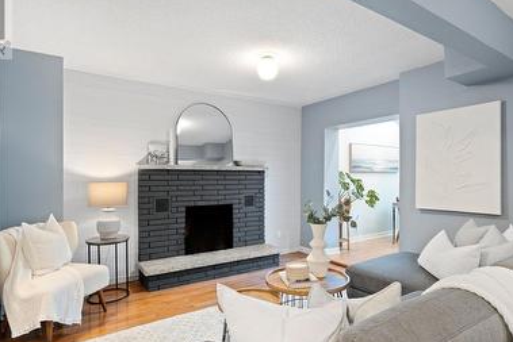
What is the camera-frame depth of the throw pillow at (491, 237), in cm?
250.8
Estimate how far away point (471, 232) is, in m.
2.80
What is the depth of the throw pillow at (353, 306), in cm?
112.5
